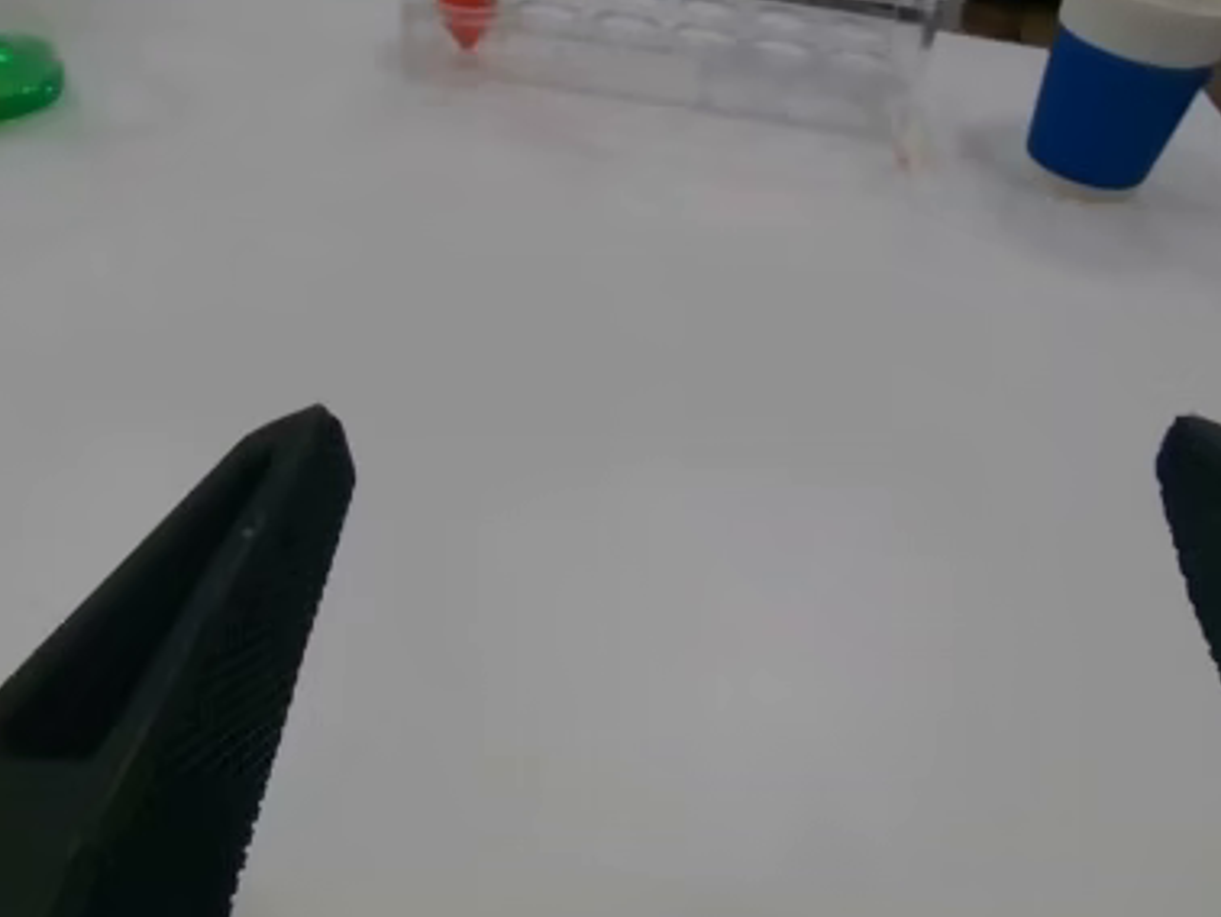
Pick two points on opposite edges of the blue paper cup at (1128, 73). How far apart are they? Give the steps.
Real size: about 6.4 cm
Edges: (1051, 54), (1195, 90)
Apparent size = sqrt((1195 - 1051)^2 + (90 - 54)^2) = 148 px
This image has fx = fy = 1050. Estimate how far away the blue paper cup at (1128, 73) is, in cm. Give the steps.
Depth = focal length * real size / apparent size = 1050 * 6.4 / 148 = 45.4 cm
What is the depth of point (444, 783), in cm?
24.3
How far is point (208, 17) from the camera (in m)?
0.505
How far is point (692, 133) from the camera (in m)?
0.487
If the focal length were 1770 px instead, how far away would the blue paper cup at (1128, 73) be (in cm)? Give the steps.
Depth = focal length * real size / apparent size = 1770 * 6.4 / 148 = 76.5 cm
